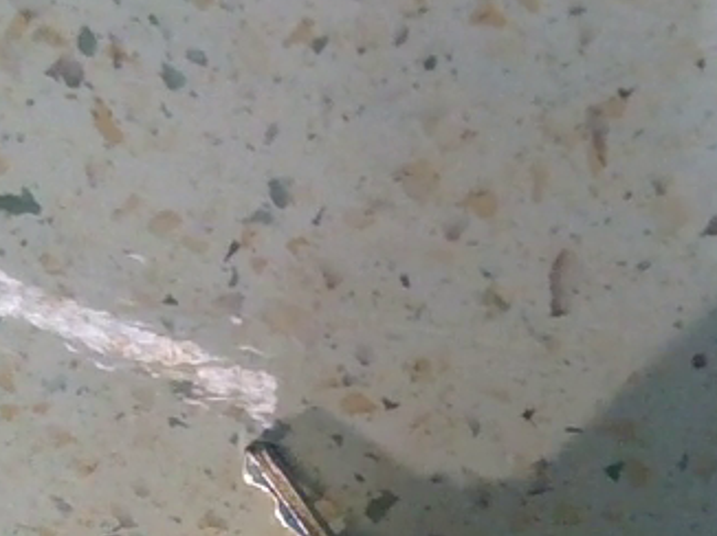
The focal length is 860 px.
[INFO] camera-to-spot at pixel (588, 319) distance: 3.2 inches.
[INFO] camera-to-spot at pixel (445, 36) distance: 3.1 inches.
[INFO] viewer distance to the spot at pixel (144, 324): 3.5 inches.
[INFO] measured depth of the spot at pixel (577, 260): 3.1 inches.
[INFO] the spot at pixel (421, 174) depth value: 3.2 inches.
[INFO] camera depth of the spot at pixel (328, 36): 3.1 inches.
